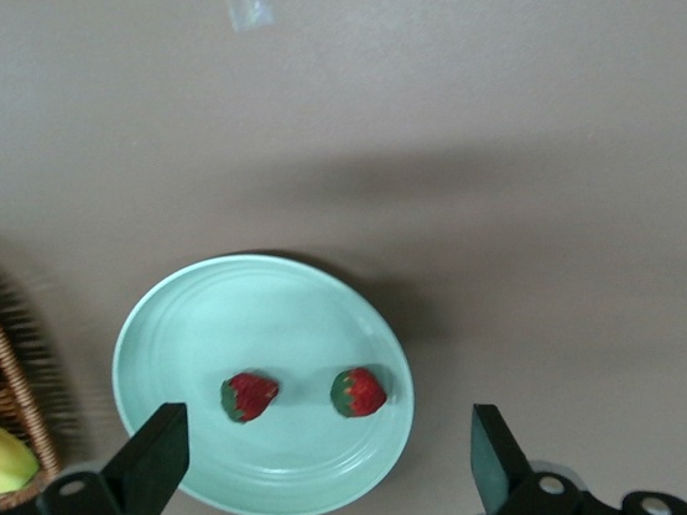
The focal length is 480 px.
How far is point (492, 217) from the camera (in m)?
0.288
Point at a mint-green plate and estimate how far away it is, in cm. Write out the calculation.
Position in the image: (209, 301)
Edges: (165, 279), (366, 493)
Span in the image = √((366 − 165)² + (493 − 279)²) = 294 px
Real span ≈ 19.6 cm
Distance = focal length × real span / span in the image = 480 × 19.6 / 294 = 32.0 cm
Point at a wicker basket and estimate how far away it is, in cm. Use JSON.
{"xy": [11, 365], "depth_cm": 30.6}
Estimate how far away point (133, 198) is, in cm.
30.4
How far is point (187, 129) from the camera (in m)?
0.288
